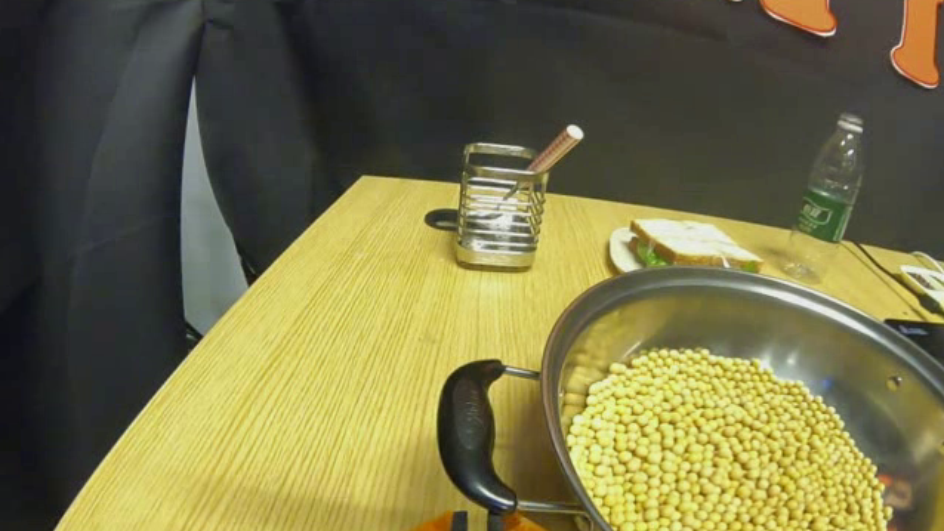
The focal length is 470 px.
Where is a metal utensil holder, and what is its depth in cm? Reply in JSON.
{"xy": [500, 190], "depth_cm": 37.7}
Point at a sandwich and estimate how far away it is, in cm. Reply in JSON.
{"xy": [671, 241], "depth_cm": 40.5}
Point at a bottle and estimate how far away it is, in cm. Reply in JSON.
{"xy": [835, 182], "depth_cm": 38.8}
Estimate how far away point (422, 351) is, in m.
0.301
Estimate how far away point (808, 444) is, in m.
0.212
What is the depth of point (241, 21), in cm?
56.2
